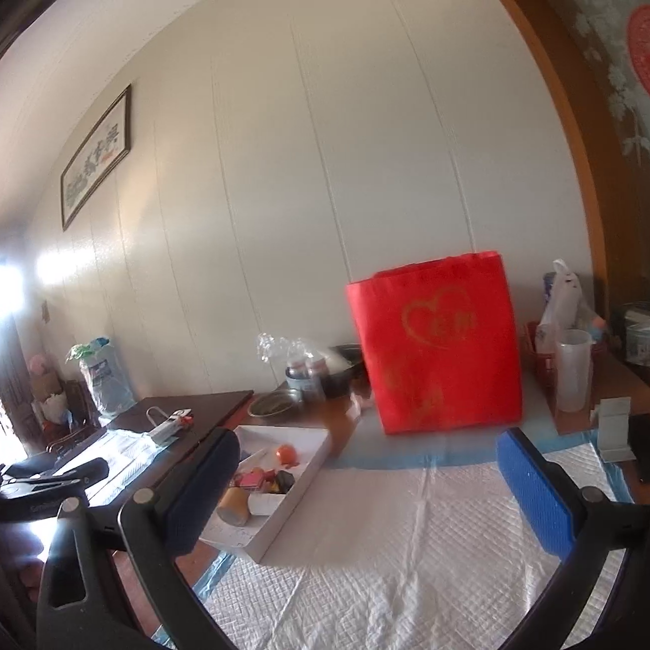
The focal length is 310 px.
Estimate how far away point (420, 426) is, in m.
0.527
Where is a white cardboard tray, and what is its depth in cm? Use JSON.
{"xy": [258, 540], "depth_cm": 32.7}
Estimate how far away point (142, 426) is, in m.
1.003
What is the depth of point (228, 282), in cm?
107.4
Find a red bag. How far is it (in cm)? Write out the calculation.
Position in the image: (438, 337)
Endpoints: (365, 362), (516, 333)
Span in pixels = √((516 - 365)² + (362 - 333)²) = 154 px
True span ≈ 25.4 cm
Depth = focal length · true span / span in pixels = 310 · 25.4 / 154 = 51.1 cm
